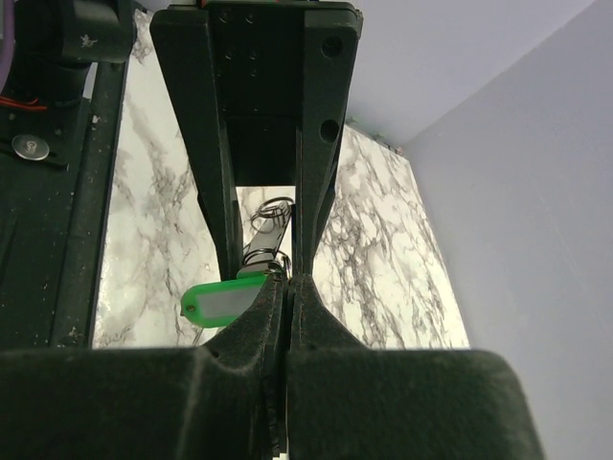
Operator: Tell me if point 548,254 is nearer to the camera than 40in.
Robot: Yes
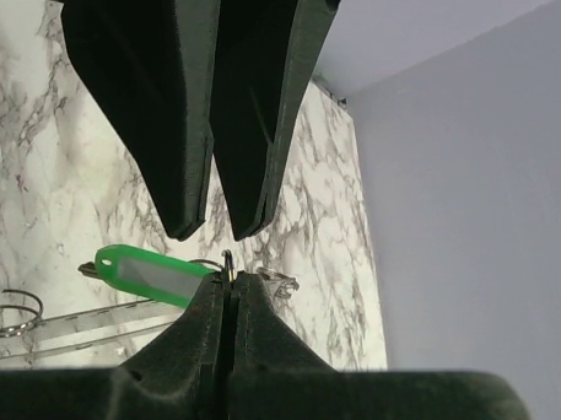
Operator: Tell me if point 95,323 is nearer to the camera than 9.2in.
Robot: No
